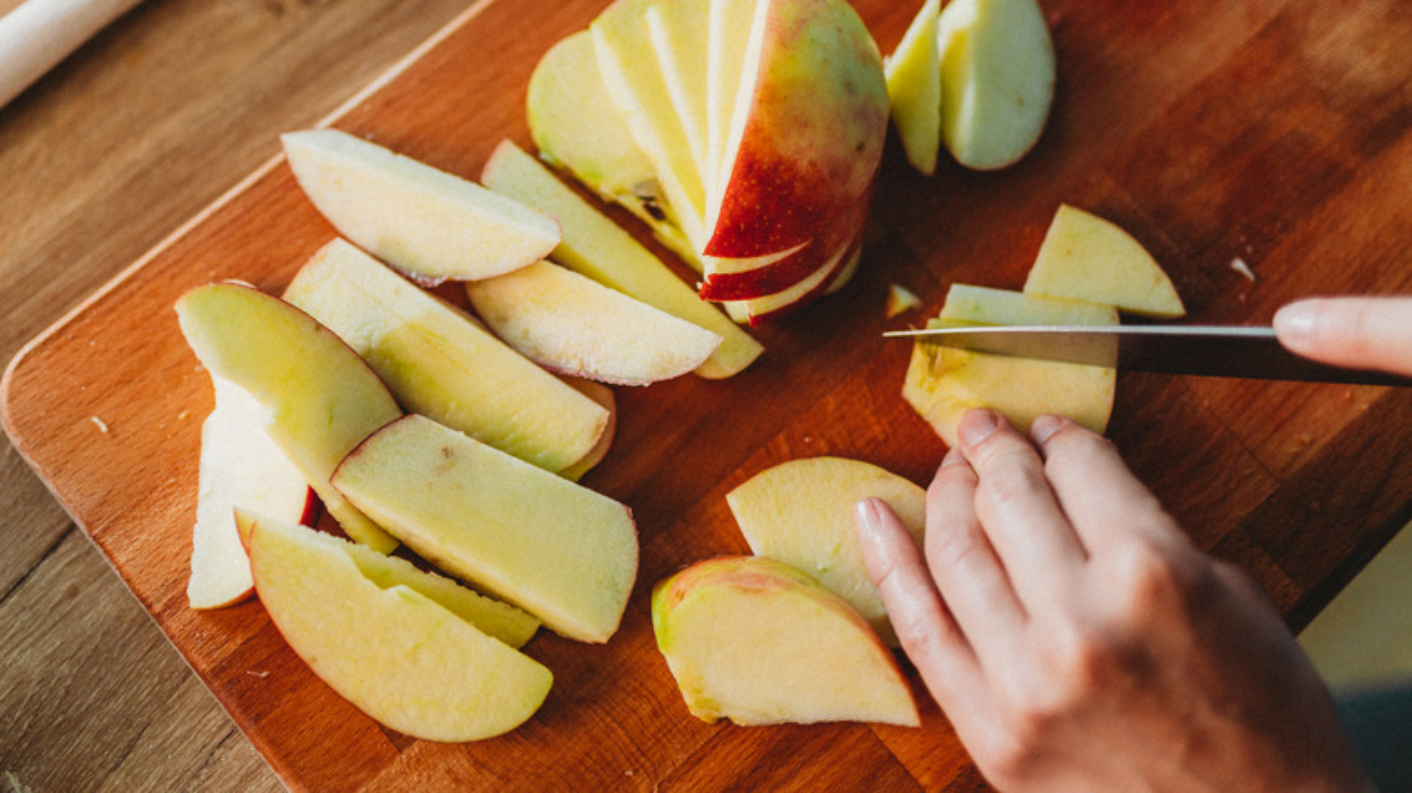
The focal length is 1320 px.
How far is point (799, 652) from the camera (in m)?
0.260
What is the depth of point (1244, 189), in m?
0.287
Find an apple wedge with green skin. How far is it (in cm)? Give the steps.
Location: (444, 359)
Edges: (303, 268), (589, 449)
Apparent span = √((589 - 303)² + (449 - 268)²) = 338 px
Actual span ≈ 7.0 cm
Distance = focal length · actual span / apparent span = 1320 · 7.0 / 338 = 27.3 cm
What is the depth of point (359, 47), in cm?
31.2
